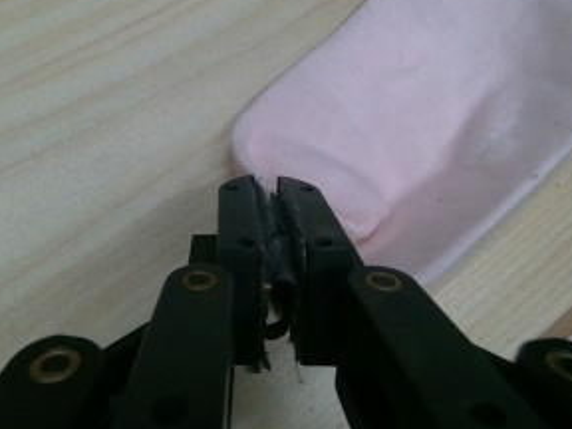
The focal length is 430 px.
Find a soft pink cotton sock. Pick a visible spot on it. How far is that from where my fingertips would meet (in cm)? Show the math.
Where the fingertips would meet: at (265, 221), depth ≈ 11.4 cm
Soft pink cotton sock: at (431, 110), depth ≈ 13.1 cm
Ahead = object depth − fingertip depth = 13.1 − 11.4 = 1.7 cm
Right of the fingertips ≈ 5.2 cm
Down from the fingertips ≈ -3.3 cm
Distance = √(ahead² + right² + down²) = √(1.7² + 5.2² + (-3.3)²) = 6.4 cm
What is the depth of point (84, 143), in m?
0.114
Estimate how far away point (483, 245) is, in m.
0.122
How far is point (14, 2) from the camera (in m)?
0.122
